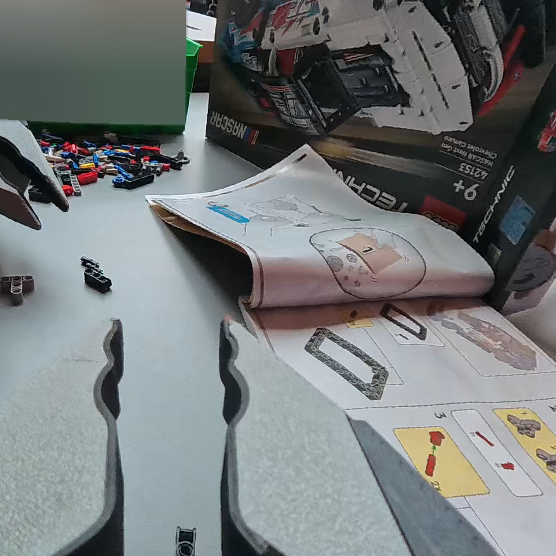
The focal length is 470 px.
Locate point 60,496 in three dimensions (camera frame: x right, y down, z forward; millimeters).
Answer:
(-35, 35, 65)

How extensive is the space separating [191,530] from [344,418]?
0.378ft

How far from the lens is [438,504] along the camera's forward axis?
0.078m

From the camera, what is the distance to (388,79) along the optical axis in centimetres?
47.4

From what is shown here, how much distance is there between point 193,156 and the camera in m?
0.612

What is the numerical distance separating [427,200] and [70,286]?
1.022ft

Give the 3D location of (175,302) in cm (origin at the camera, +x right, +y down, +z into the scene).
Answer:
(-7.6, 2.0, 33.2)

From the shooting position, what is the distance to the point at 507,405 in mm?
300

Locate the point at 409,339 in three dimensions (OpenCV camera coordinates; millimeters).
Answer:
(82, 46, 338)

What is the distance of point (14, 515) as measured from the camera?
0.060 m

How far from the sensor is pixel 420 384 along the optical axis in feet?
0.976

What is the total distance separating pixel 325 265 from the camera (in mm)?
332

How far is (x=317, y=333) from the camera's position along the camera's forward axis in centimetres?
32.5

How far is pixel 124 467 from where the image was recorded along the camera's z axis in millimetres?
202
